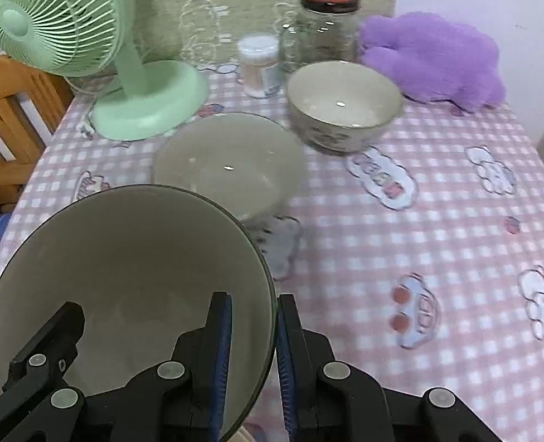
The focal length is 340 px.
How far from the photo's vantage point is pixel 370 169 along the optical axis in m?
0.36

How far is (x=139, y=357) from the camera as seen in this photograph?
14.5cm

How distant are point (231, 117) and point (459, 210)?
25.6 centimetres

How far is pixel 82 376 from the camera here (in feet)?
0.44

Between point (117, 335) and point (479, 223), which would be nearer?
point (117, 335)

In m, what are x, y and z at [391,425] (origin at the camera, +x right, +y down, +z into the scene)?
(0.025, 0.042, 0.059)

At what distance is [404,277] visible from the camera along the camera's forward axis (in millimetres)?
294

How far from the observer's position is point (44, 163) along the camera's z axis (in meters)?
0.39

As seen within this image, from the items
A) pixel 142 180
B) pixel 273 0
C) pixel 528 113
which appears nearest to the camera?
pixel 142 180

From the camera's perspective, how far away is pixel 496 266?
0.29m

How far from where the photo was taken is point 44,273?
131mm

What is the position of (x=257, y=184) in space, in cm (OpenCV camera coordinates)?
(-1.4, -3.4, 32.3)

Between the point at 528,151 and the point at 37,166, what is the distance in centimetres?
69.1

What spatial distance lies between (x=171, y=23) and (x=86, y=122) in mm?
197

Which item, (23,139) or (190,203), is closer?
(190,203)

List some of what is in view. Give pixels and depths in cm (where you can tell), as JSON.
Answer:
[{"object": "smaller bowl", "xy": [343, 104], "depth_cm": 37.6}, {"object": "glass jar", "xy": [323, 26]}, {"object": "green fan", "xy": [69, 20], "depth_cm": 22.3}, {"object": "purple plush toy", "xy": [437, 57], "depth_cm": 38.1}]

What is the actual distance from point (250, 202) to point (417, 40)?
12.63 inches

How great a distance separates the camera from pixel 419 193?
34.5 centimetres
